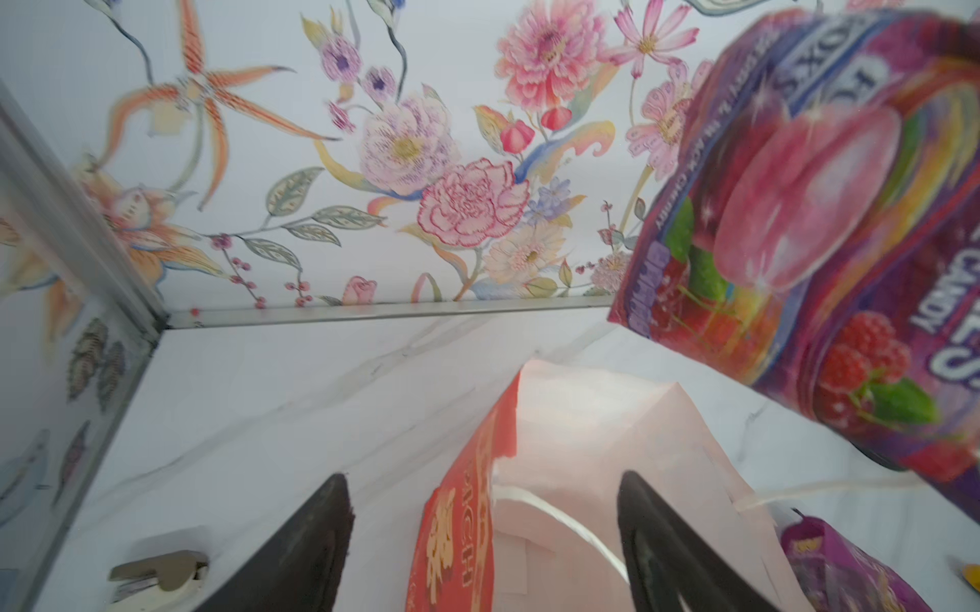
<question>Please give the horizontal and the vertical move that line up the jaws with the beige stapler. (Unit: m)</question>
<answer>Left 0.264 metres, down 0.234 metres.</answer>
<question>Along the approach axis only, how far from the fingertips to the beige stapler in m?</question>
<answer>0.093 metres.</answer>
